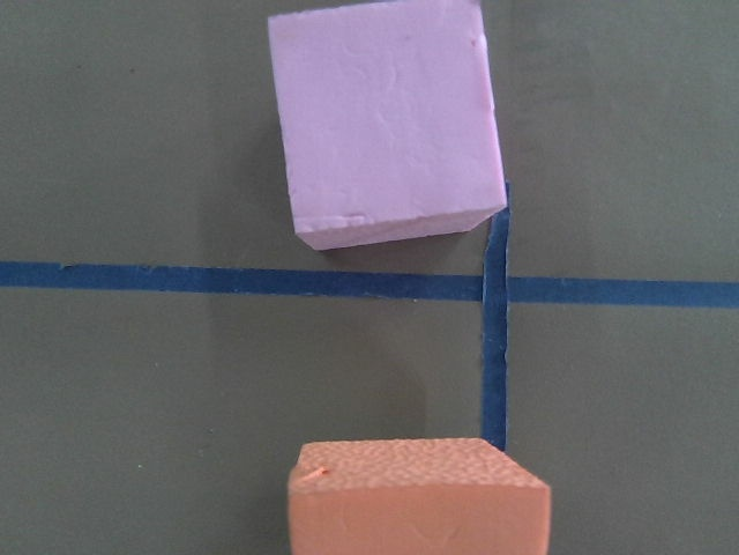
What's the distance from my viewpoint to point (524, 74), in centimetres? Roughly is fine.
Looks like 21 cm.
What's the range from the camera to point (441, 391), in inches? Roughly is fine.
Point (441, 391) sits about 8 in away.
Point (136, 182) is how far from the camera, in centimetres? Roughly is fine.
Point (136, 182) sits about 21 cm away.
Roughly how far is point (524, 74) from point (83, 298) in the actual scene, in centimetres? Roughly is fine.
Best guess: 19 cm.
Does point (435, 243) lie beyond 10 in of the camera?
no
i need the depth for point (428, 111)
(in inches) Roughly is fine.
6 in.
